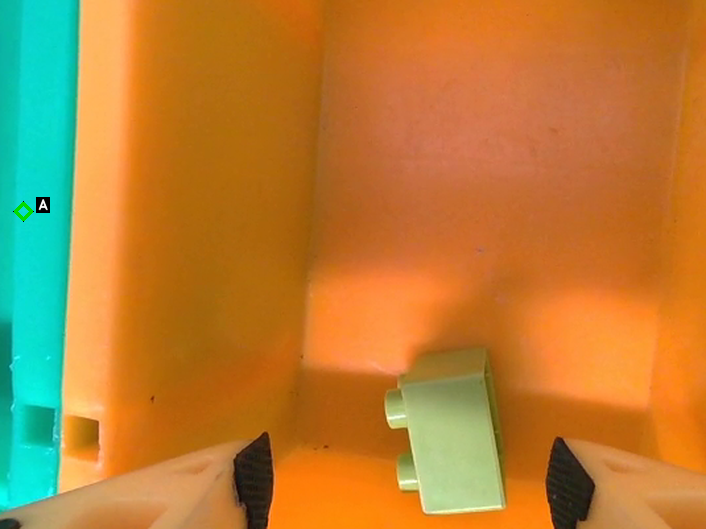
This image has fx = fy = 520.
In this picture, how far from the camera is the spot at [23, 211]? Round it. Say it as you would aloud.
three inches
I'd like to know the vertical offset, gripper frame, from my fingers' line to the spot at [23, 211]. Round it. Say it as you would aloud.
two inches up
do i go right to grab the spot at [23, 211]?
no
